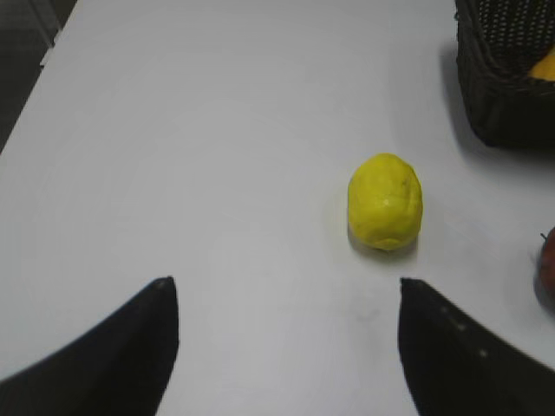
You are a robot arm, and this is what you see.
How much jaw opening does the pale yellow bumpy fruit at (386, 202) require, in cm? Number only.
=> 5.3
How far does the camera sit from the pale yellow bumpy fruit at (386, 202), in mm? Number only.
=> 306
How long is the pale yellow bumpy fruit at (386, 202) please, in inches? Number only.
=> 3.0
